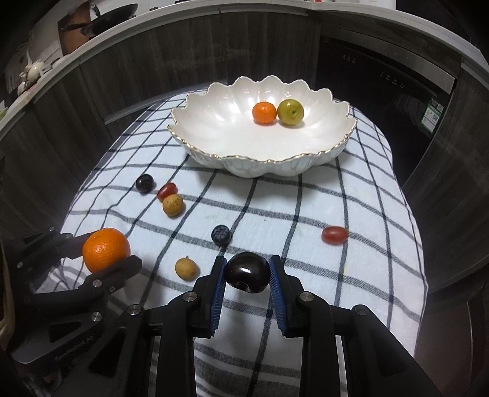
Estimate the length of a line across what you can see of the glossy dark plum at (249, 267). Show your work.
Physical span ≈ 2.5 cm
Edge pixels: (241, 290), (255, 253)
Span in the image = √((255 - 241)² + (290 - 253)²) = 40 px
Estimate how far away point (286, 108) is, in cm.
27.7
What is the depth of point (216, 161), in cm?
19.7
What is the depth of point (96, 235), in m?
0.12
